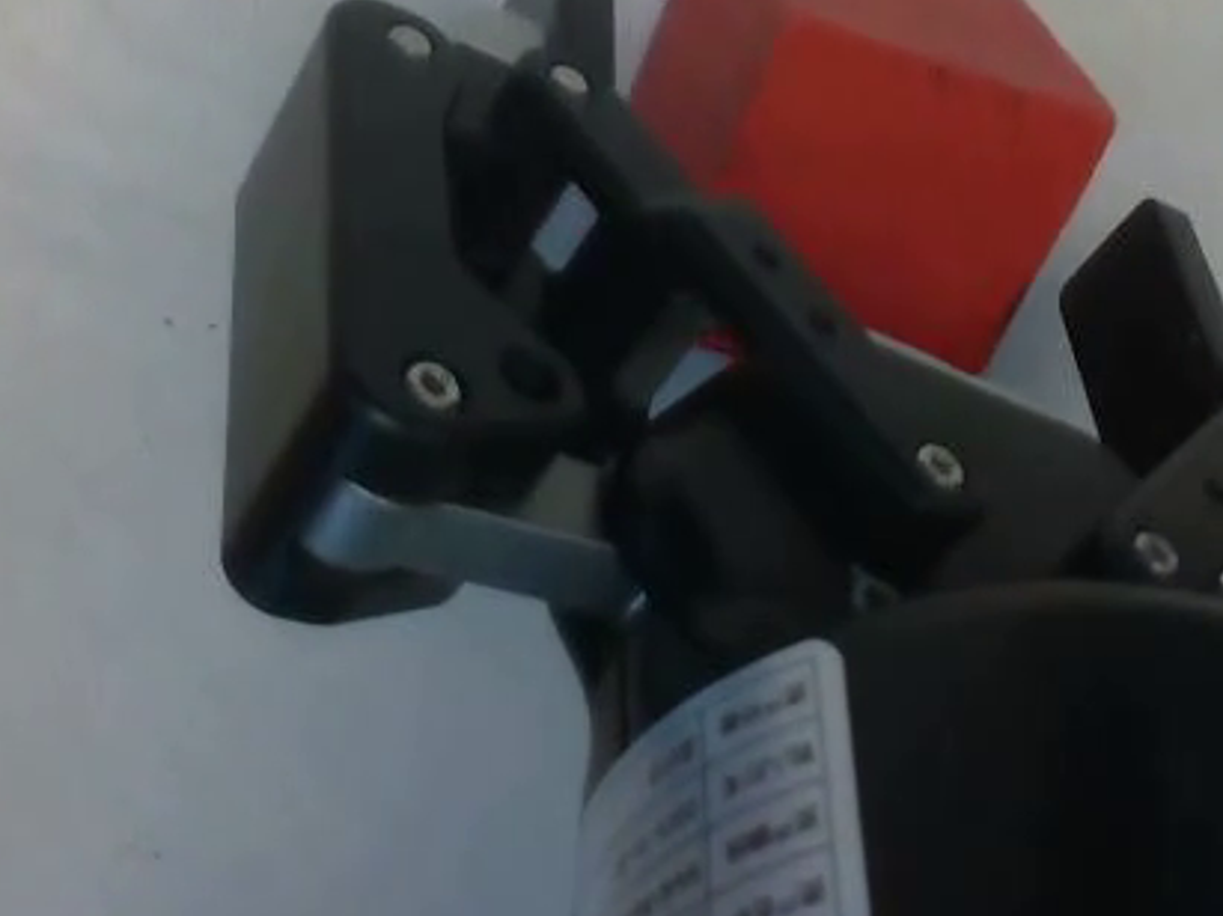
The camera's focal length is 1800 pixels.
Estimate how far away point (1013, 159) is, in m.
0.230
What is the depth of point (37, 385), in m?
0.287
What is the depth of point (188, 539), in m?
0.308
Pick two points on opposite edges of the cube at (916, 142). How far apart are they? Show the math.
Real size ≈ 6.7 cm
Endpoints: (660, 14), (1070, 219)
Apparent size = √((1070 - 660)² + (219 - 14)²) = 458 px
